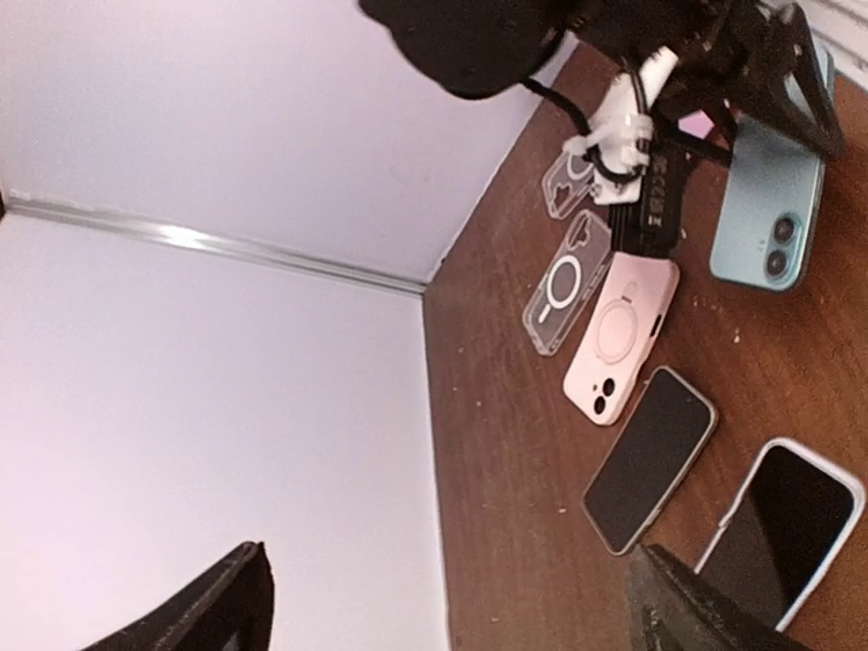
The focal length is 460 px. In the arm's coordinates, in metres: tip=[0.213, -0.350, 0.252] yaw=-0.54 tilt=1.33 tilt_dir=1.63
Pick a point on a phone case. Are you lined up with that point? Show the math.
Phone case: at (640, 285)
Where the gripper would land if lowered vertically: (842, 519)
Gap right in the image ~ -0.104 m
Gap up in the image ~ 0.213 m
Image right, in the arm's axes = (cos(yaw), sin(yaw)) = (cos(-0.54), sin(-0.54)) = (0.858, -0.514)
Image up, in the arm's axes = (-sin(yaw), cos(yaw)) = (0.514, 0.858)
Move = gap right * image right + gap up * image up = -0.104 * (0.858, -0.514) + 0.213 * (0.514, 0.858) = (0.020, 0.236) m
New position = tip + move = (0.213, -0.350) + (0.020, 0.236) = (0.233, -0.114) m
Length of the move = sqrt(0.020**2 + 0.236**2) = 0.237 m
Lined up (within 0.02 m)? 0.237 >= 0.02, so no
